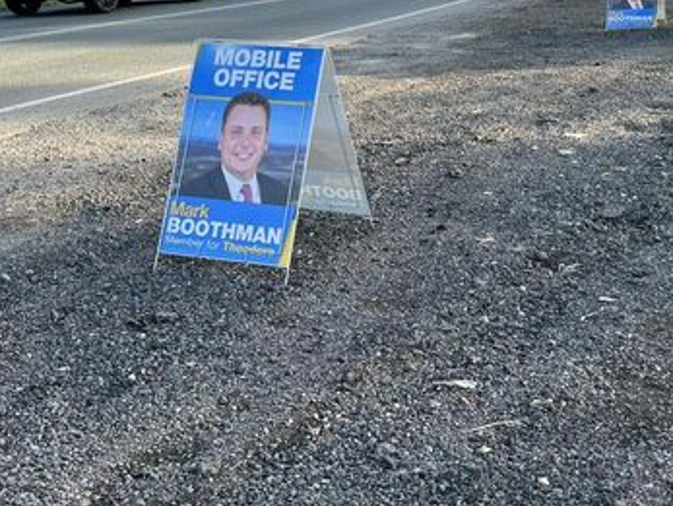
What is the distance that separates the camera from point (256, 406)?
339 centimetres

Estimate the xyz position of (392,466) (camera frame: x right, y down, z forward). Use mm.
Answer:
(176, 641, 2989)

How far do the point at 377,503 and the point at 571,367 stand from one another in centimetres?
103

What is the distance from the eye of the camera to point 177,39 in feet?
41.9

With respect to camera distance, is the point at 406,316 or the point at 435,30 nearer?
the point at 406,316

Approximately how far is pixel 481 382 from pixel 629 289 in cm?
108

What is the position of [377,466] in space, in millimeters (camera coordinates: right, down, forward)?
(130, 642, 2999)

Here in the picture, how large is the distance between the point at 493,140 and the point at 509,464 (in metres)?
4.11

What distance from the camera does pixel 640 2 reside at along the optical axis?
41.8 feet

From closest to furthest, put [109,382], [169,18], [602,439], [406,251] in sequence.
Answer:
[602,439], [109,382], [406,251], [169,18]

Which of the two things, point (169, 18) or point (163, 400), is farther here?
point (169, 18)

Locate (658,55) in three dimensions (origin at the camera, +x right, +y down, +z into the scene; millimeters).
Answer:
(3641, -2232, 10454)

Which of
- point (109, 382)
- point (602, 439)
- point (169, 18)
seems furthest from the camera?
point (169, 18)

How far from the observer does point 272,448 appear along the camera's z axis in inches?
123

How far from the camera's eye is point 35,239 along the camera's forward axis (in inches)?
200

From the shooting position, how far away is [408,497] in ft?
9.28

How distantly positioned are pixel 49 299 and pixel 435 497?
7.14 ft

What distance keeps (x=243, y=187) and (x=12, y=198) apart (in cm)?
200

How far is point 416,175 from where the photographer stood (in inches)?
236

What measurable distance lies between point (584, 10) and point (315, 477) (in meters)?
13.9

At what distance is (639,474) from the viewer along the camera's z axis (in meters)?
2.84

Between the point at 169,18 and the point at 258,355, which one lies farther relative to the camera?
the point at 169,18

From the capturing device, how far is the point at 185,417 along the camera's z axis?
3.34m
